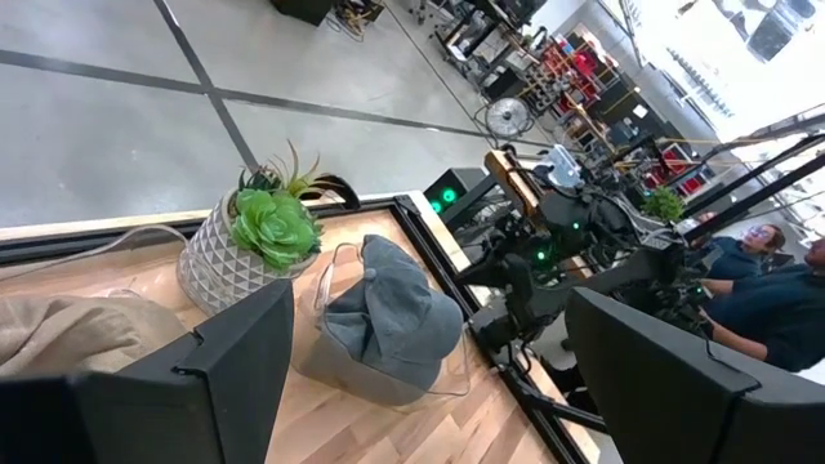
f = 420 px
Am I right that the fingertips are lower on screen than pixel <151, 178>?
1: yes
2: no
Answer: 1
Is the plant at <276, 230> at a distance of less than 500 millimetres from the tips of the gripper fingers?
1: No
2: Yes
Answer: 2
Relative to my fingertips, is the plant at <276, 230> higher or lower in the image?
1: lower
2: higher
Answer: 2
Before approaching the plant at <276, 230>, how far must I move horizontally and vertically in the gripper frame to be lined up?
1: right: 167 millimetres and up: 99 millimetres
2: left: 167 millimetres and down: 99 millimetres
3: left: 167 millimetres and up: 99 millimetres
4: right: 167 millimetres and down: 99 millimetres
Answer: 2
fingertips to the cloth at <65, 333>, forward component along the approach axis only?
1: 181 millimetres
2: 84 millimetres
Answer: 1
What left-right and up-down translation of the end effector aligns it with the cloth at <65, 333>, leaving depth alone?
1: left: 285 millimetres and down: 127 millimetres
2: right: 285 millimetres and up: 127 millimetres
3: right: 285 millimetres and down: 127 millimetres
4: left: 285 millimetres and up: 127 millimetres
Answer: 1
